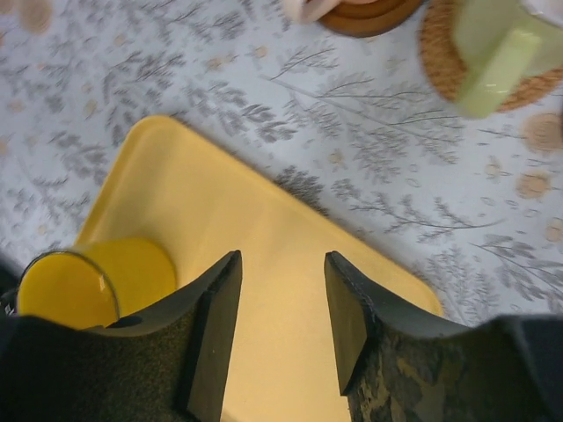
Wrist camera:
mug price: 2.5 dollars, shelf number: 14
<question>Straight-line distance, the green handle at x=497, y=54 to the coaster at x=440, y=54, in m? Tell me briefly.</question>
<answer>Straight line: 0.107 m.</answer>
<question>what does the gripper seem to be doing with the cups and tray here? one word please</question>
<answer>tidying</answer>
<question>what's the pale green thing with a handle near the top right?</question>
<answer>it looks like a pale green mug.</answer>
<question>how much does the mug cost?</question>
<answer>the mug costs 2.5 dollars.</answer>
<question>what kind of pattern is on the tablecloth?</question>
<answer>it has a floral pattern with leafy sprigs on a pale background.</answer>
